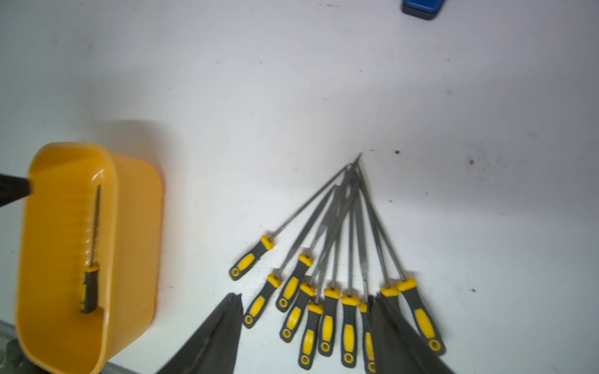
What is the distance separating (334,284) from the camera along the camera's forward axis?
0.217 meters

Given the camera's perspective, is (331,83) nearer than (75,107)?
Yes

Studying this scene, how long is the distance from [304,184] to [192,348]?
0.581ft

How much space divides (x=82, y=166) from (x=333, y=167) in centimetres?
37.0

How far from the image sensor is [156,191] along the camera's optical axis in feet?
0.886

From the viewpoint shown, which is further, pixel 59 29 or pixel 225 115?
pixel 59 29

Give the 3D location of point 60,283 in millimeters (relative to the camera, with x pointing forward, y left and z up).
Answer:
(295, 337, -128)

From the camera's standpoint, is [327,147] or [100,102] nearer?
[327,147]

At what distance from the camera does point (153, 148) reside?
0.295m

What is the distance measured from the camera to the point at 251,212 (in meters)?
0.249

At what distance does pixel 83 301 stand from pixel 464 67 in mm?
542

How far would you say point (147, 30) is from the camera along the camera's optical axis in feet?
1.012

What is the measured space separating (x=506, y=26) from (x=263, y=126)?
248mm

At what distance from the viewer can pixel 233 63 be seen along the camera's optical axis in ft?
0.872

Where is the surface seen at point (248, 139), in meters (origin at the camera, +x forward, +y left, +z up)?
(0.255, 0.062, 0.052)

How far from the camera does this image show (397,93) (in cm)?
21.1

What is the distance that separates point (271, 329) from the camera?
0.781 ft

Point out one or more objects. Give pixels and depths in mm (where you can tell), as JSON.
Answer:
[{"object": "blue gadget", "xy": [421, 7]}, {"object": "counter", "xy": [454, 210], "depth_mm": 194}]
